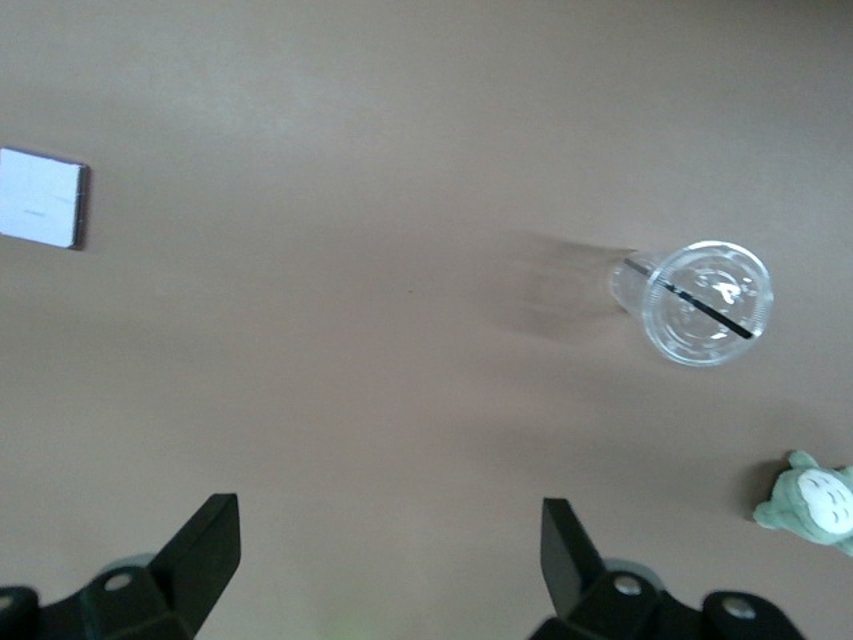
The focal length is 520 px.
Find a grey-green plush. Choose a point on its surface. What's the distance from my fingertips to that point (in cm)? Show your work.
Where the fingertips would meet: pixel (395, 509), depth ≈ 16.4 cm
Grey-green plush: pixel (812, 503), depth ≈ 51.4 cm
Ahead = object depth - fingertip depth = 51.4 - 16.4 = 35.0 cm
Right of the fingertips ≈ 39.6 cm
Down from the fingertips ≈ 12.3 cm
Total distance = sqrt(ahead^2 + right^2 + down^2) = sqrt(35.0^2 + 39.6^2 + 12.3^2) = 54.3 cm
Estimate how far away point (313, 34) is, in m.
0.486
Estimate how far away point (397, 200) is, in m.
0.517
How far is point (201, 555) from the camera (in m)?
0.125
